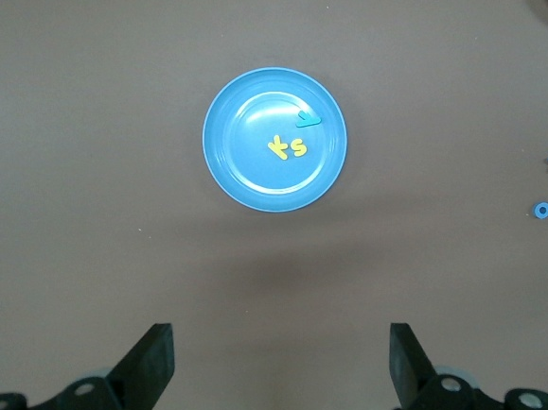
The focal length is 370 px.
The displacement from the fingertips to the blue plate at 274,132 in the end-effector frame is 34 millimetres left, 116 millimetres up and 365 millimetres forward.
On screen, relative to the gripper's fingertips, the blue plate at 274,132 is higher.
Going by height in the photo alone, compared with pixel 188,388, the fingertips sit higher.
